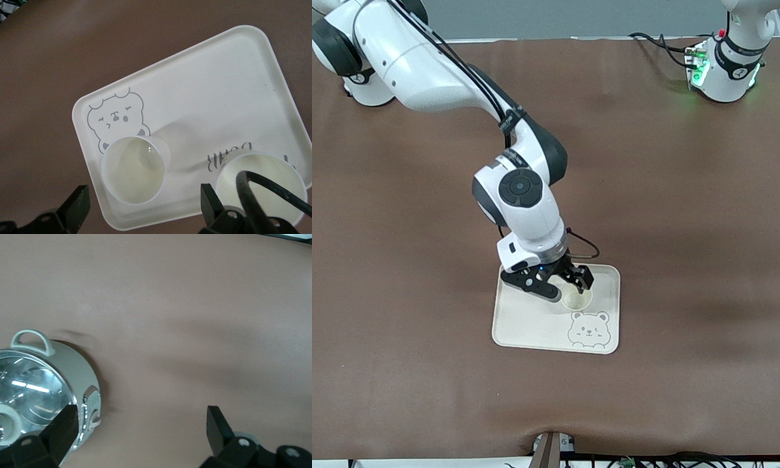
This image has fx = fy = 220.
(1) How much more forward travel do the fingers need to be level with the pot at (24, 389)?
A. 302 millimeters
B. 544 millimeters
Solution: A
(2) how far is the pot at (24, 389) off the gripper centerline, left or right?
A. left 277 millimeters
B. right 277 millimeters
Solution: A
